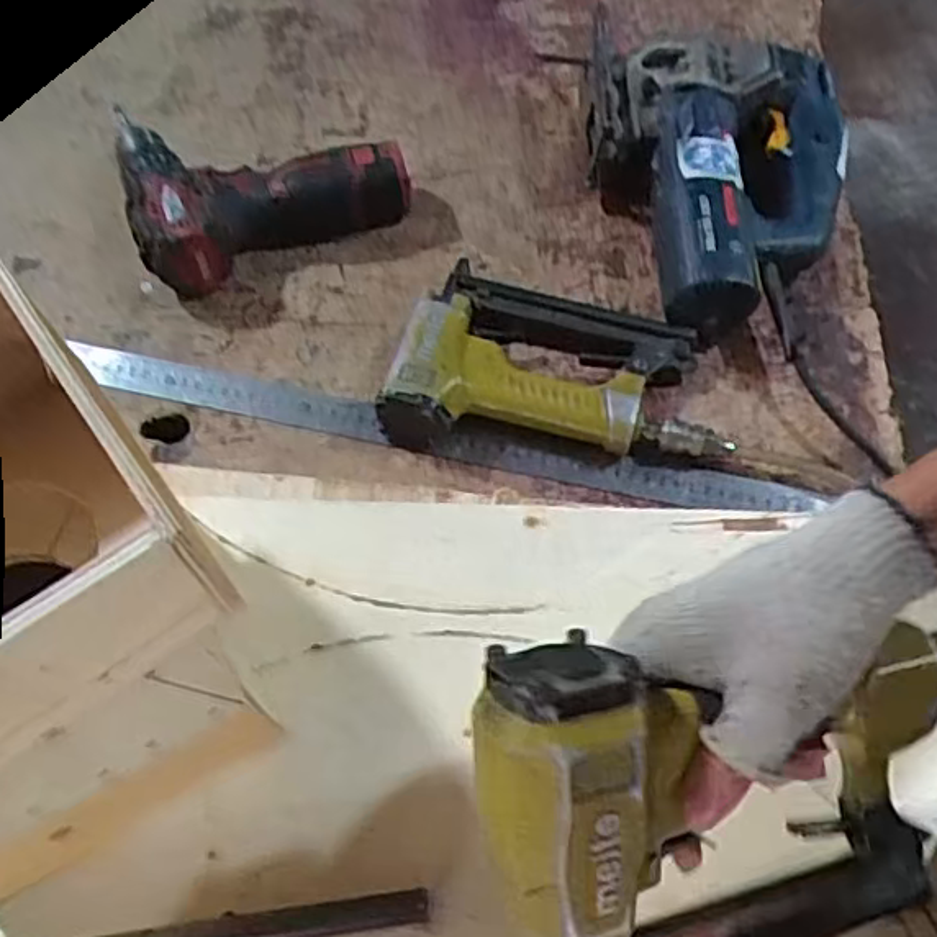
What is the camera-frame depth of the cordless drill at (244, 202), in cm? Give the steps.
Edges: (118, 170), (410, 208)
True size across the line of sight ~ 23.2 cm
Apparent size = sqrt((410 - 118)**2 + (208 - 170)**2) = 294 px
Focal length ~ 930 px
Distance = focal length * true size / apparent size = 930 * 23.2 / 294 = 73.4 cm
